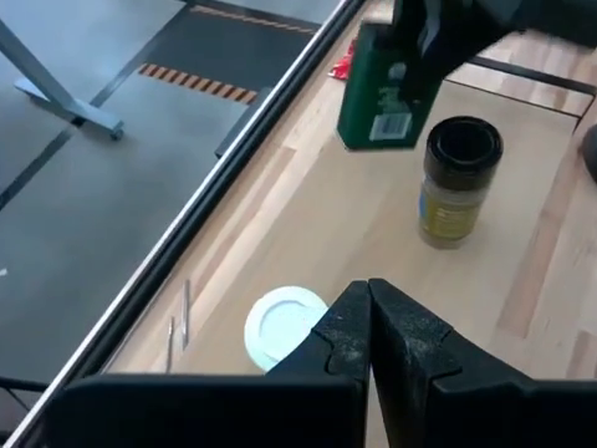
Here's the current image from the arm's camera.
What depth would a depth sensor at the camera report for point (414, 69)? Use m.

0.25

Determine whether point (356, 346) or point (1, 247) is closer to the camera.

point (356, 346)

Is point (264, 36) nearer the camera than point (490, 275) is?

no

For point (149, 36) and point (21, 169), which is farther from the camera?

point (149, 36)

Measure point (414, 69) to point (21, 169), straight line. Use m.

2.00

